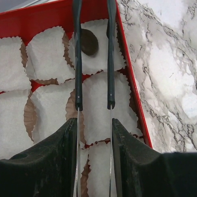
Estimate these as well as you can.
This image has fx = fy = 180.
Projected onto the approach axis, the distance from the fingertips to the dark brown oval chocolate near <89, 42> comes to 4.9 inches.
